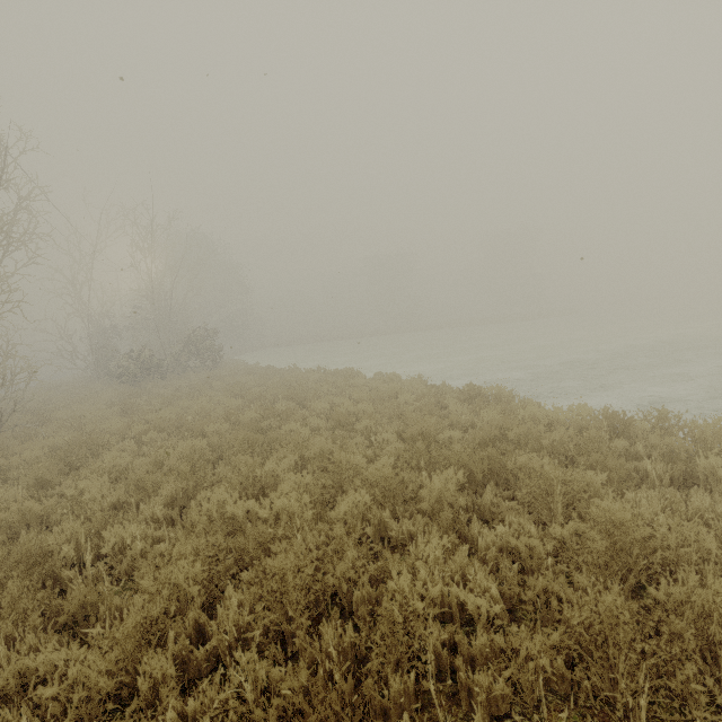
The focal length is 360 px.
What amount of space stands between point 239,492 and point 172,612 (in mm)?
2671

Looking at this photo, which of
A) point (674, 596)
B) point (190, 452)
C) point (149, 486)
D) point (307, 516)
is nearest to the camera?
point (674, 596)

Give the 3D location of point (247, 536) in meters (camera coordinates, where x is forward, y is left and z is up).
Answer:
(4.41, 1.39, -2.14)

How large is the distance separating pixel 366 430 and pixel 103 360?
92.1ft

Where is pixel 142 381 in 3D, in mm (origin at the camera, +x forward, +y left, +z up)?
(20641, 12481, -1193)

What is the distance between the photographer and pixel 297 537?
432 cm

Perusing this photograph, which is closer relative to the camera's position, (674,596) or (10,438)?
(674,596)

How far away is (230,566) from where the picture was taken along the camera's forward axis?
4.17m

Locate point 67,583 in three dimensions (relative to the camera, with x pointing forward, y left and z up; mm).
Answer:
(4266, 3472, -2633)

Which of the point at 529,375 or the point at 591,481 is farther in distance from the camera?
the point at 529,375

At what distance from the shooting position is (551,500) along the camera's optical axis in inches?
162

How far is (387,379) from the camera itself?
13.1m

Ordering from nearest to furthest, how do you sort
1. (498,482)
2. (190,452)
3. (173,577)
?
(173,577), (498,482), (190,452)

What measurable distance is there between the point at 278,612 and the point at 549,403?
9.20 meters

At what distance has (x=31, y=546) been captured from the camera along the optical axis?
13.4 ft

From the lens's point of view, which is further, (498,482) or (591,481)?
(498,482)

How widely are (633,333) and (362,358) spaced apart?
19.8 metres

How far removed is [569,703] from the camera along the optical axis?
8.20 feet

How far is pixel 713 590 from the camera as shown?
8.34ft

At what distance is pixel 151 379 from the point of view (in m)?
22.0
